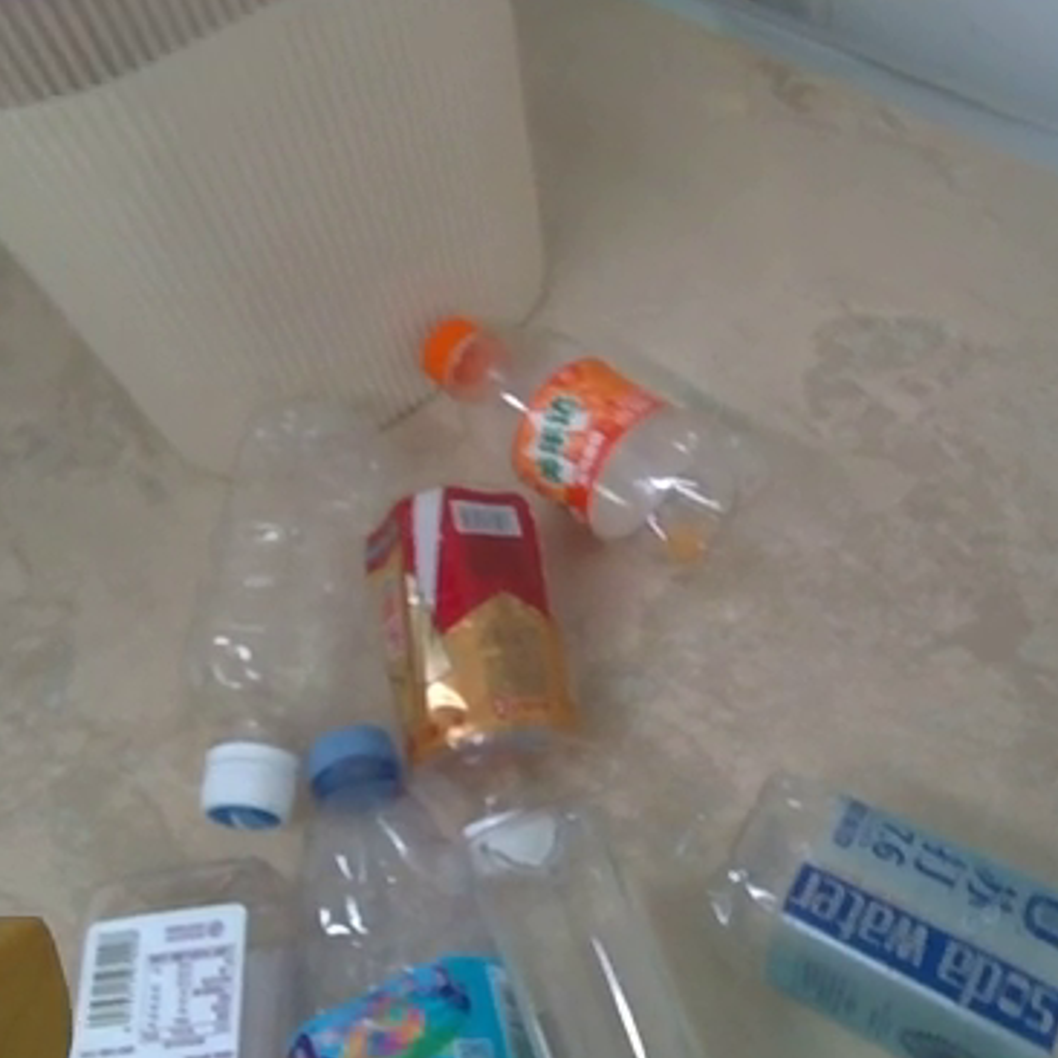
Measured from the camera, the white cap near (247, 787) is 378 millimetres away.
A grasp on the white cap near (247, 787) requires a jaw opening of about 31 millimetres.
